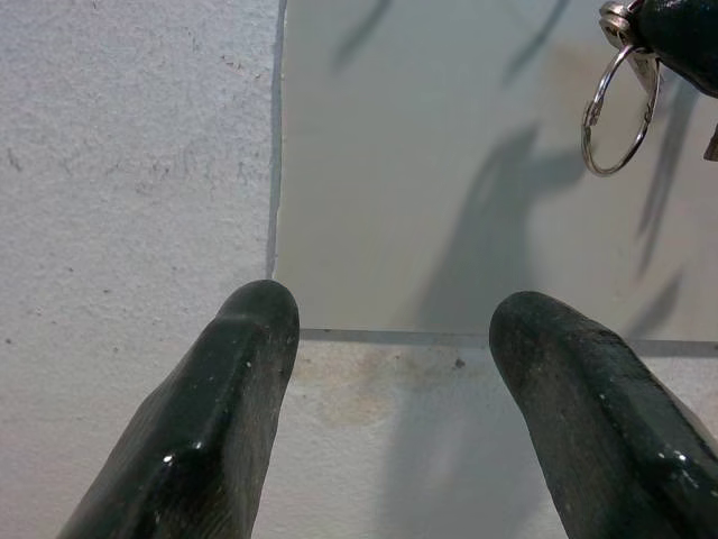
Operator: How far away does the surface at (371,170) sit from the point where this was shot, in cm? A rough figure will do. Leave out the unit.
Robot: 19
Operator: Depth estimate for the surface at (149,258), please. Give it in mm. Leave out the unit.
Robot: 200
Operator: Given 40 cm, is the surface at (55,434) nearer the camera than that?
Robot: Yes.
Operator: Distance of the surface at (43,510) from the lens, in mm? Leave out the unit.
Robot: 244
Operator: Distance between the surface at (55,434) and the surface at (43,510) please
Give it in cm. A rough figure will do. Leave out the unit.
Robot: 5
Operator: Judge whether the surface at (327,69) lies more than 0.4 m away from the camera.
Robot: No.
